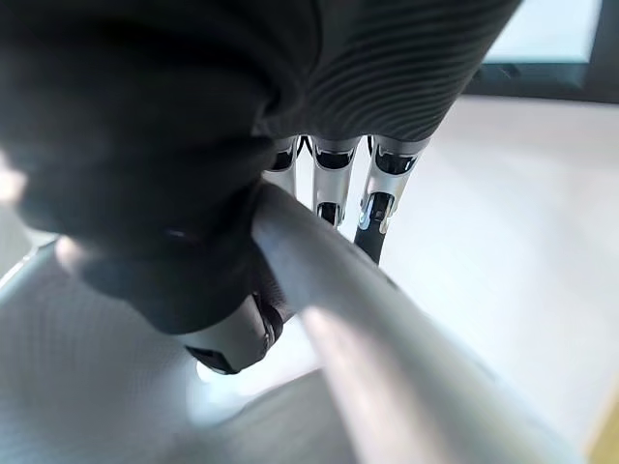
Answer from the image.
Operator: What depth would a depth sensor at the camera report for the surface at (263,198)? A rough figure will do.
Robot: The depth of the surface at (263,198) is 3 in.
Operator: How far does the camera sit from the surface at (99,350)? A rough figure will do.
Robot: Looking through the camera, the surface at (99,350) is about 3 in away.
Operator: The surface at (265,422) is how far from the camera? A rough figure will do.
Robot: The distance from the camera to the surface at (265,422) is 5 in.
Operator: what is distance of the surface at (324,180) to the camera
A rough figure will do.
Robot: Along the camera's viewing axis, the surface at (324,180) is 5 in out.
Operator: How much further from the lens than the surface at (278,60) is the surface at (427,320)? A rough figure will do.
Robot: Behind the surface at (278,60), at a greater camera distance, sits the surface at (427,320), by 1 in.
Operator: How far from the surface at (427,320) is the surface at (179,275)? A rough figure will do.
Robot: Measured point to point, the surface at (179,275) and the surface at (427,320) are 2 in apart.
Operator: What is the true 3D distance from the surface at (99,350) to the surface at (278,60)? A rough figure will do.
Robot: The actual distance between the surface at (99,350) and the surface at (278,60) is close to 3 in.
